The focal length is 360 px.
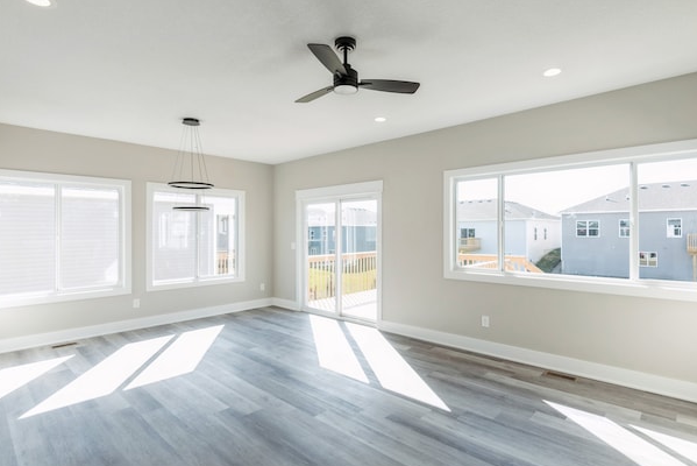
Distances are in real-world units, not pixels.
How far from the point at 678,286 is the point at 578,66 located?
7.13 feet

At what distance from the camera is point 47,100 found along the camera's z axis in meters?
3.70

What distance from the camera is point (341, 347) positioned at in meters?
4.65

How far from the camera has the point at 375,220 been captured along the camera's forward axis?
224 inches

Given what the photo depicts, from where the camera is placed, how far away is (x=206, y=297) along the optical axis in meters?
6.39

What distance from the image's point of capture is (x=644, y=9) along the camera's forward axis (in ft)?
7.43

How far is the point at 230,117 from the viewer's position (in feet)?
14.0

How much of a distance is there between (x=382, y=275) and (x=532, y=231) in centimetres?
213

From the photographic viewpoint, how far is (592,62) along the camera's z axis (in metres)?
2.96

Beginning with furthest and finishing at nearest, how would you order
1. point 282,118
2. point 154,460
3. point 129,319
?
point 129,319, point 282,118, point 154,460

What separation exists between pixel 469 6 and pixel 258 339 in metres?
4.44

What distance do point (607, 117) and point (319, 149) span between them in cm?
391

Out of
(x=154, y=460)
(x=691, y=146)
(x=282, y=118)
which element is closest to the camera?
(x=154, y=460)

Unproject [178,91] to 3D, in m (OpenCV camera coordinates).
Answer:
(-1.65, -1.37, 3.49)

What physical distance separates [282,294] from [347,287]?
1.62 m

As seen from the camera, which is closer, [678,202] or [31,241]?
[678,202]

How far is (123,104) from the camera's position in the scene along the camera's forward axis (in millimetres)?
3825

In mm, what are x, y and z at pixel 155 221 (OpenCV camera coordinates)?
(-3114, -180, 5835)

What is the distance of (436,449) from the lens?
2527mm

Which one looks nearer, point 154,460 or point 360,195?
point 154,460

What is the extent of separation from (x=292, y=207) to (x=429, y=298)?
10.7ft

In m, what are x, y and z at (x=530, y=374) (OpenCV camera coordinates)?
(1.86, 1.45, 3.78)

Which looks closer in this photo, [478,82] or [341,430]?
[341,430]
